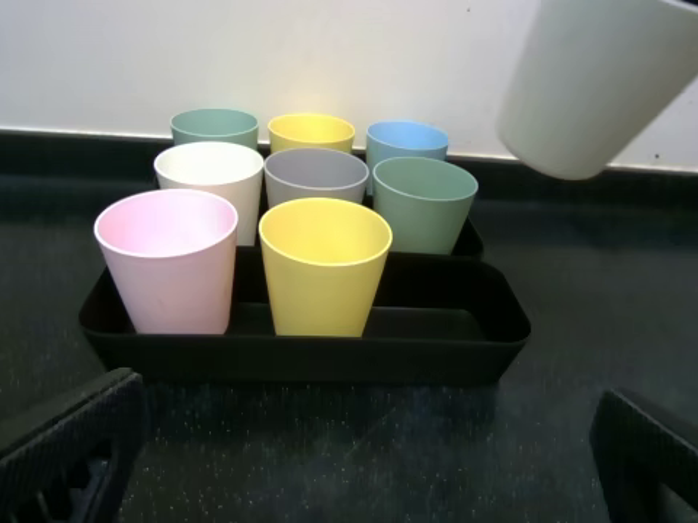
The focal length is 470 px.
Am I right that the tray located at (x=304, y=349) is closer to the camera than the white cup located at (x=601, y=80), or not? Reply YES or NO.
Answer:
NO.
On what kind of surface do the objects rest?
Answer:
They rest on a dark, speckled surface in front of a pale wall.
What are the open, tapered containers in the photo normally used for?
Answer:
They are normally used for holding drinks.
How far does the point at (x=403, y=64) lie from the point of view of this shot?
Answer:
43.9 cm.
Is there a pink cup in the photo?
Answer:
Yes, there is.
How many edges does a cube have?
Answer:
Twelve edges
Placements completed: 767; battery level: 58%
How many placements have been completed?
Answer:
767 placements
